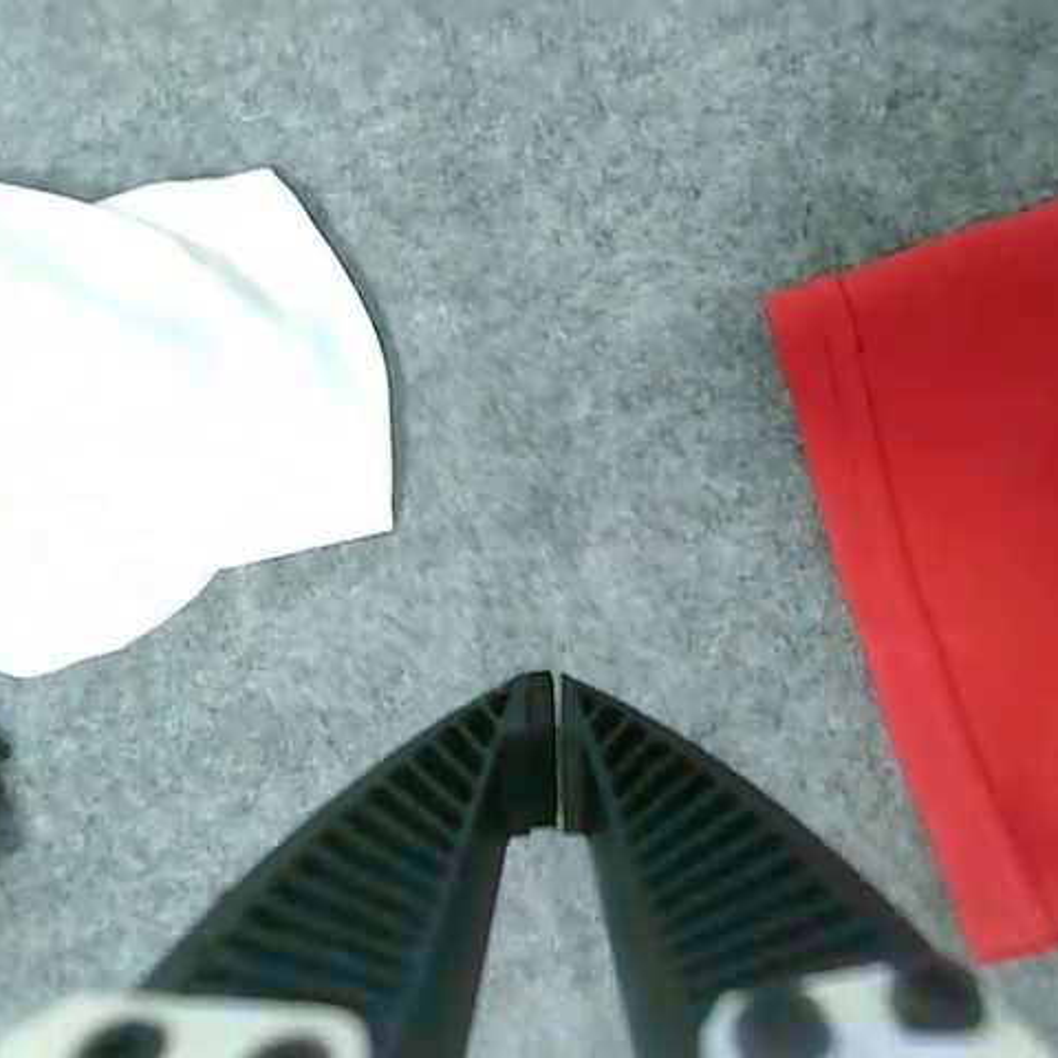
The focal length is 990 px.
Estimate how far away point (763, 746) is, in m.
0.230
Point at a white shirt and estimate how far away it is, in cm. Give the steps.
Location: (128, 417)
Edges: (150, 186), (150, 629)
Size in the image = 629 - 186 = 443 px
Actual size ~ 11.2 cm
Depth = focal length * actual size / size in the image = 990 * 11.2 / 443 = 25.0 cm
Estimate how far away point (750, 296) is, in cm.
22.9
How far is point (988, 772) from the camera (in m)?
0.209
